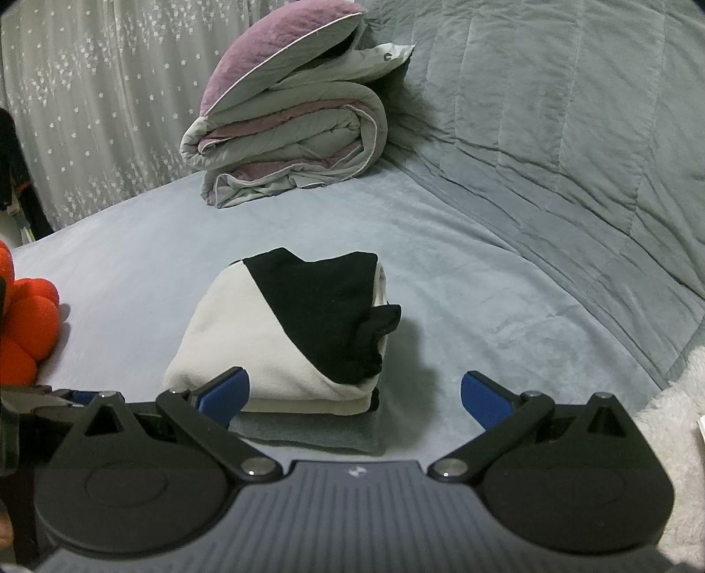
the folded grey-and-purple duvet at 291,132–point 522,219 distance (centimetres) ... 56.0
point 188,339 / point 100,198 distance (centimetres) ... 233.1
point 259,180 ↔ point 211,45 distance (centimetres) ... 167.5
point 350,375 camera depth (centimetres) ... 19.9
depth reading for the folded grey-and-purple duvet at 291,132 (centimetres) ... 70.9
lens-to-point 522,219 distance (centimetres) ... 42.7
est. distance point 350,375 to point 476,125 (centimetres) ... 54.0
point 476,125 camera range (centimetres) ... 52.6
